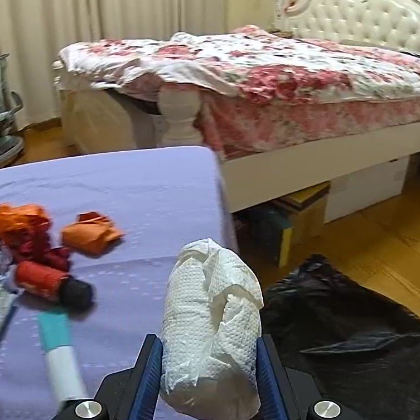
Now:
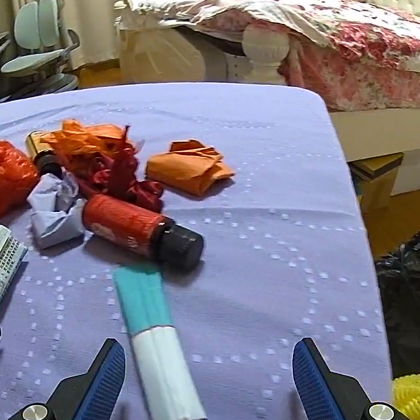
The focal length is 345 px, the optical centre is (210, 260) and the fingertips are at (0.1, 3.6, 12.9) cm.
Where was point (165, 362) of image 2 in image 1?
[64, 370]
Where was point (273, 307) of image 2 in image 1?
[140, 329]
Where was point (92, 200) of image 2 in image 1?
[21, 265]
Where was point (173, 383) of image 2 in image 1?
[67, 381]
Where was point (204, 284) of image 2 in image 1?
[95, 318]
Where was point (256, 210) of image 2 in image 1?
[137, 261]
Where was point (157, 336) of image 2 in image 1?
[60, 352]
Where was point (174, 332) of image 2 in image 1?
[71, 349]
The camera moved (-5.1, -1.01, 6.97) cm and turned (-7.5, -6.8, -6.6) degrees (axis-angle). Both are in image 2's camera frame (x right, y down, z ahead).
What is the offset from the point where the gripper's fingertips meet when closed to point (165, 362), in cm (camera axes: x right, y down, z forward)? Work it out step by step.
Match in image 1: (64, 370)
Lens distortion: too large to triangulate
Depth by eye ≈ 12.6 cm
Right of the camera ≈ -1.7 cm
Down from the camera ≈ 3.9 cm
Offset = (right, down, depth) − fingertips = (-1.7, 3.9, 12.6) − (0.1, 3.6, 12.9) = (-1.8, 0.3, -0.3) cm
Between the fingers? yes
